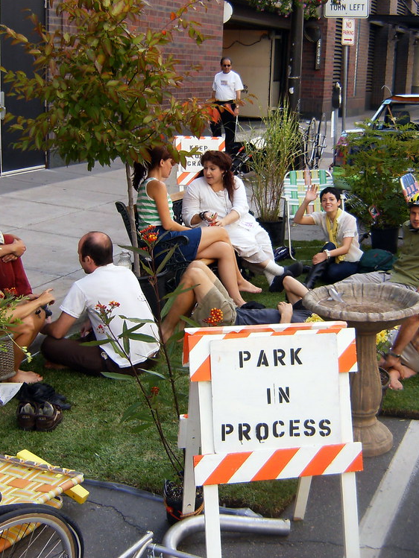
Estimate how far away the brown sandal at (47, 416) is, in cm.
446.9
